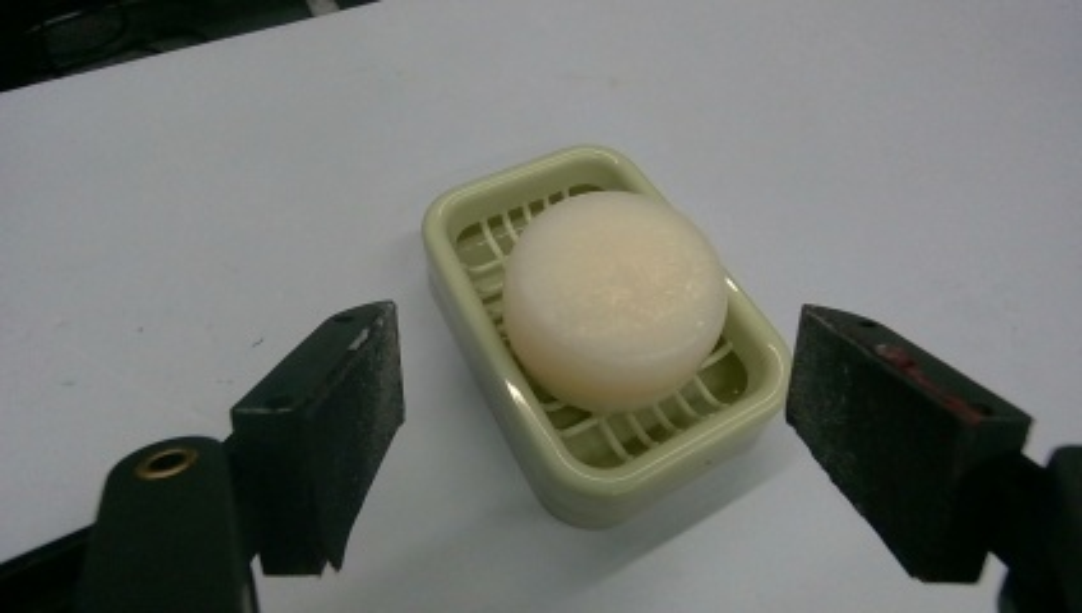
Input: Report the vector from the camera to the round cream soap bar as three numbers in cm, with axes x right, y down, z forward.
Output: (2.1, -0.3, 15.3)
